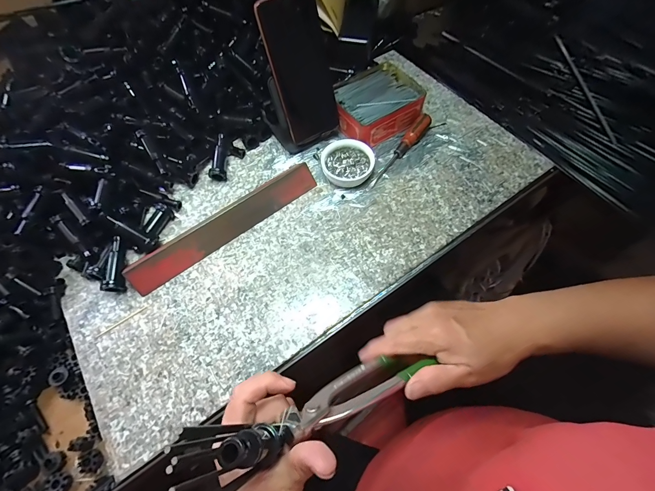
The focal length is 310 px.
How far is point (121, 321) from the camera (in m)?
0.352
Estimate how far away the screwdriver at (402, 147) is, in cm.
44.5
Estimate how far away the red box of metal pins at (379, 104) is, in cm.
47.5
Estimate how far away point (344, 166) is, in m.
0.423
